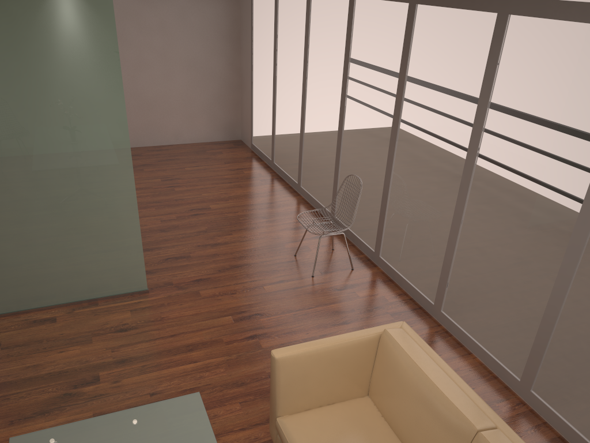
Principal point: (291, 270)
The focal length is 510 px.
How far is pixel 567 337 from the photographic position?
3186 millimetres

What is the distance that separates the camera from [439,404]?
246cm

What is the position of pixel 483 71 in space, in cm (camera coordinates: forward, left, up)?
(348, -132, 136)

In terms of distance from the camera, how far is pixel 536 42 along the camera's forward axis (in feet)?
10.0

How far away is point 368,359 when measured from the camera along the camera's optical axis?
296cm

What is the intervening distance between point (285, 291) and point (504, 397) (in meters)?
2.05

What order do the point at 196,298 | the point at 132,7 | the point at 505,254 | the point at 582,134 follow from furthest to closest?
the point at 132,7
the point at 196,298
the point at 505,254
the point at 582,134

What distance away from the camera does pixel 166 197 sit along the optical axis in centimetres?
657

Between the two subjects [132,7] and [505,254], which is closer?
[505,254]

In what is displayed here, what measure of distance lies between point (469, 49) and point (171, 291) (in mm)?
3123

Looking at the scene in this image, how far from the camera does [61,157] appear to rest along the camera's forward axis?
12.5 ft

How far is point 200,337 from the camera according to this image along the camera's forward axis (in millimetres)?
4096

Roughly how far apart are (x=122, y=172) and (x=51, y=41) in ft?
3.34

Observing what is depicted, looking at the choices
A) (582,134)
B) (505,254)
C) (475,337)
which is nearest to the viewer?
(582,134)

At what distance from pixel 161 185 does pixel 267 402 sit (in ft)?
14.2

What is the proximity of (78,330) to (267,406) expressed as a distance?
1.74 m

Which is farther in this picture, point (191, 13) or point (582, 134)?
point (191, 13)

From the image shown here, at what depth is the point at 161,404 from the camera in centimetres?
269

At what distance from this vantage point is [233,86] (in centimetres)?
847

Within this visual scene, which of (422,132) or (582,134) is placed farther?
(422,132)

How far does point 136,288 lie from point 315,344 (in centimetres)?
235

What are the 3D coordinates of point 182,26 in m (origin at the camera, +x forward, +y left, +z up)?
(7.75, 1.65, 3.73)

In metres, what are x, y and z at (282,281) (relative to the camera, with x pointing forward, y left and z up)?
(4.89, 0.09, -0.10)
